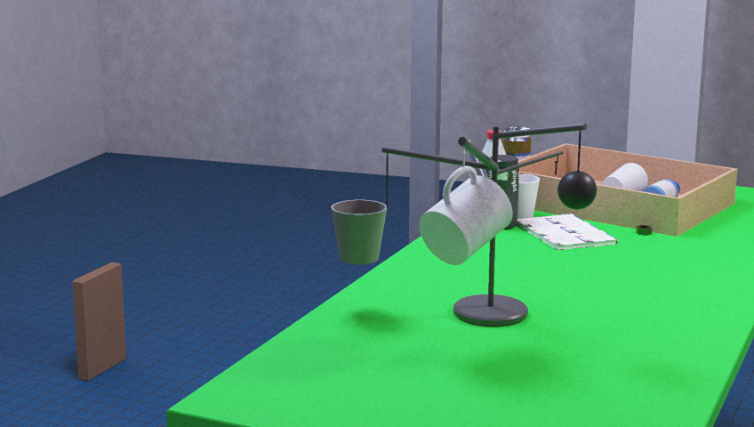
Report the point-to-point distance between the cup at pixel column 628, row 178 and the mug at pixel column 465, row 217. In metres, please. 0.92 m
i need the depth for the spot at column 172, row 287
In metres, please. 4.16 m
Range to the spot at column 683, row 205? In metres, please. 2.42 m
